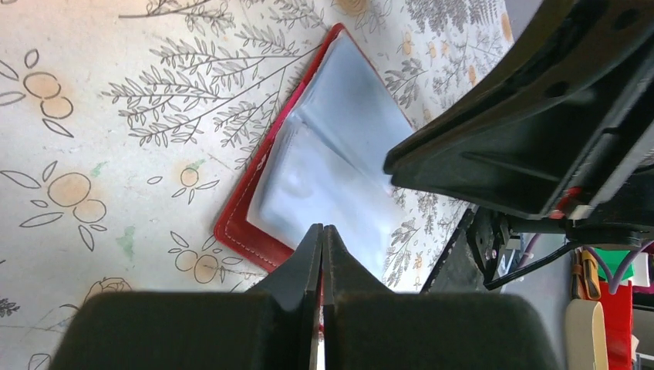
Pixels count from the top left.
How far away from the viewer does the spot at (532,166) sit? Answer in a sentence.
From where the picture was taken, the spot at (532,166) is about 16.2 cm away.
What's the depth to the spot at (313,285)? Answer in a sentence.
Looking through the camera, the spot at (313,285) is about 8.1 cm away.
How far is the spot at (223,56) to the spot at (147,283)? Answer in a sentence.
A string stretched from the spot at (223,56) to the spot at (147,283) would measure 10.9 cm.
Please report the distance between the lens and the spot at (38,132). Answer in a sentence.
The distance from the camera to the spot at (38,132) is 11.2 cm.
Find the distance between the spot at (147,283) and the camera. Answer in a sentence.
The distance between the camera and the spot at (147,283) comes out to 13.2 cm.
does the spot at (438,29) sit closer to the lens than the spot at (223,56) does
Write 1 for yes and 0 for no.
0
